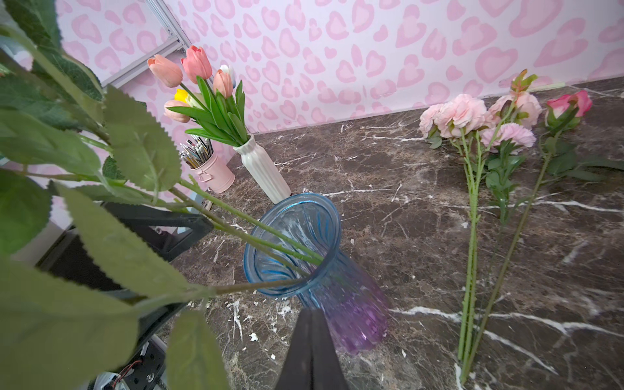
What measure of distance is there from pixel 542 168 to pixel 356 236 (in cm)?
32.3

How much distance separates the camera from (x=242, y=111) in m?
0.463

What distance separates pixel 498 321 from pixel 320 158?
496 millimetres

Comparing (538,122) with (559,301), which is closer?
(559,301)

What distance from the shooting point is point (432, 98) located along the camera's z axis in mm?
600

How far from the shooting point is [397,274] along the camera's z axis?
14.10 inches

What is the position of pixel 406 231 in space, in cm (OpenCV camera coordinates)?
(17.7, 6.1, 39.7)

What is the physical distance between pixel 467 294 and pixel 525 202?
18.1cm

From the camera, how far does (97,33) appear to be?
621 millimetres

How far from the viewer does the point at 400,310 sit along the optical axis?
32.4cm

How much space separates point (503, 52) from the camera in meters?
0.477

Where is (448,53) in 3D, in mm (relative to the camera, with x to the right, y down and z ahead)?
(330, -316, 516)

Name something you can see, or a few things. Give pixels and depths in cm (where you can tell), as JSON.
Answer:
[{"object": "magenta bud", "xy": [570, 100]}, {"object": "white ribbed vase", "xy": [262, 169], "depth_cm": 51.6}, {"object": "blue-and-purple glass vase", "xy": [305, 249]}]

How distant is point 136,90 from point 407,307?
92.9cm

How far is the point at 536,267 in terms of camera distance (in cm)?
28.9

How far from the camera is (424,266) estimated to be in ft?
1.142

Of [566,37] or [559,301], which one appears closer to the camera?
[559,301]

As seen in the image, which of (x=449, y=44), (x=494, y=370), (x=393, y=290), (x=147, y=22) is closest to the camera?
(x=494, y=370)
